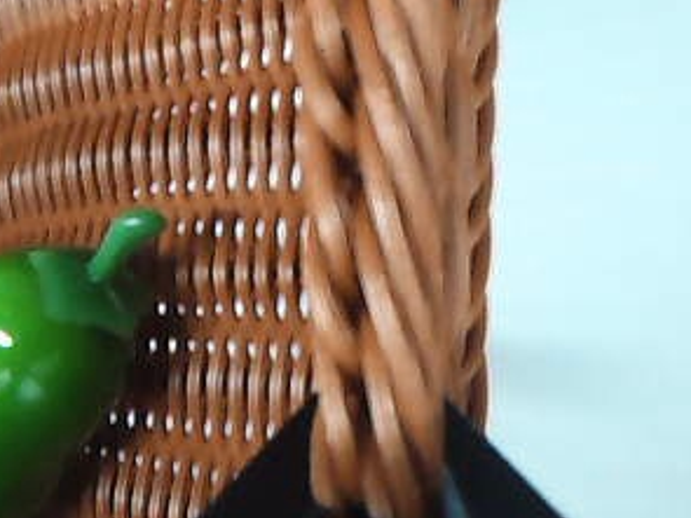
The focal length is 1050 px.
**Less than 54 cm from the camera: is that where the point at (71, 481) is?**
yes

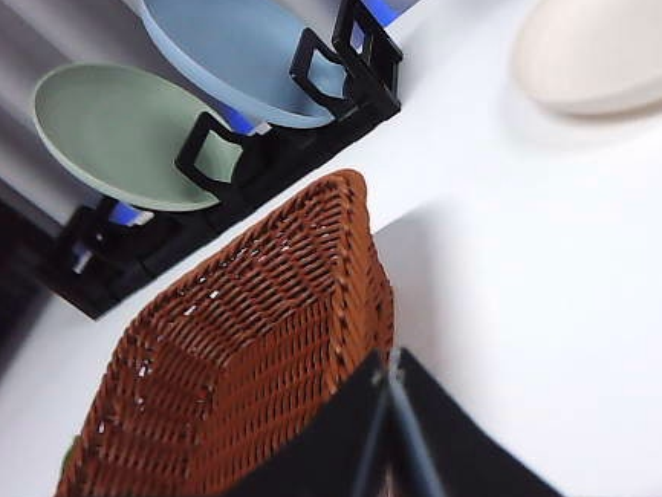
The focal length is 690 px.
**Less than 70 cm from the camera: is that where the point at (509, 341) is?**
yes

